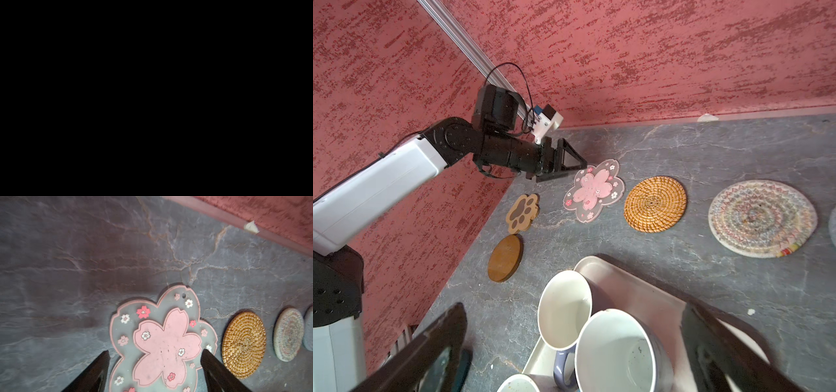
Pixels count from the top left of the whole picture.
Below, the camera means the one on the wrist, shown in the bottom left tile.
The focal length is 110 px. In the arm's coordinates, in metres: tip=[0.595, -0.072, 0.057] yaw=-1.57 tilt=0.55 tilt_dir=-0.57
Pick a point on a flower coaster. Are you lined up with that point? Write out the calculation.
Flower coaster: pixel (162, 345)
Spot straight below the gripper: (143, 338)
Error right in the picture ≈ 0.025 m
Error up in the picture ≈ -0.012 m
Picture right, in the arm's axes = (cos(yaw), sin(yaw)) = (cos(-1.57), sin(-1.57)) = (0.001, -1.000)
Picture up, in the arm's axes = (-sin(yaw), cos(yaw)) = (1.000, 0.001)
Move = error right · picture right + error up · picture up = 0.025 · (0.001, -1.000) + (-0.012) · (1.000, 0.001) = (-0.012, -0.025) m
Goal = tip + move = (0.595, -0.072) + (-0.012, -0.025) = (0.583, -0.097) m
Length of the move = √((-0.012)² + (-0.025)²) = 0.028 m
Lined up (within 0.02 m)? 0.028 ≥ 0.02, so no
